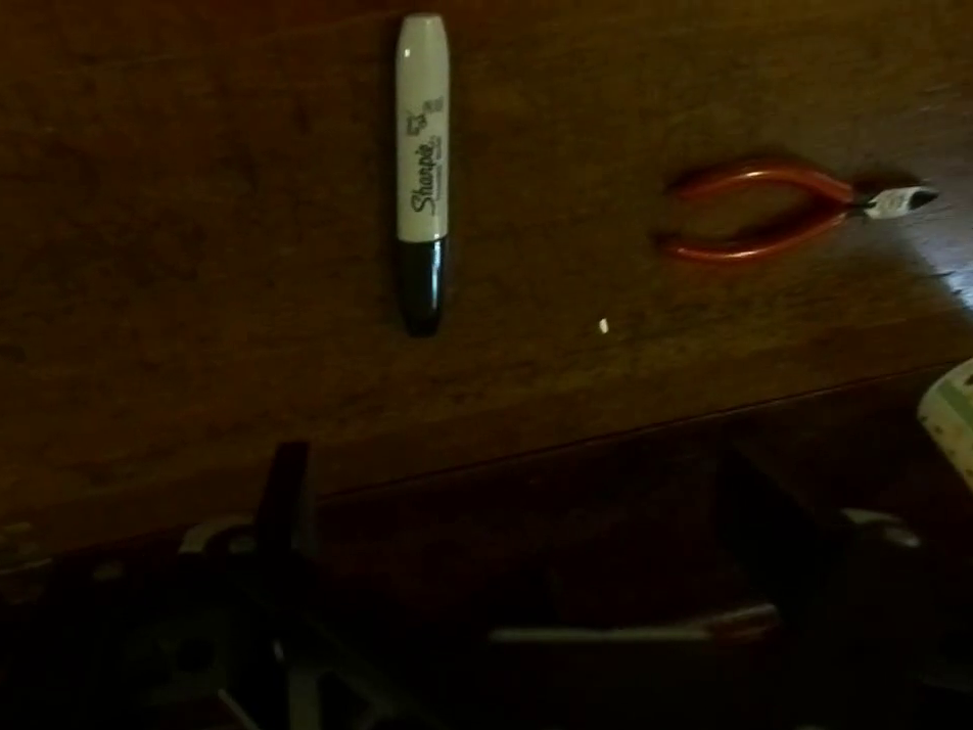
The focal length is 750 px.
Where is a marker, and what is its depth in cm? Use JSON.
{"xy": [420, 52], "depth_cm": 27.6}
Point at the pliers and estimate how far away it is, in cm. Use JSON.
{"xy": [884, 202], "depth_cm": 34.0}
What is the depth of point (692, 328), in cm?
38.2
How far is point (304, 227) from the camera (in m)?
0.325
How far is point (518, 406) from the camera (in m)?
0.401
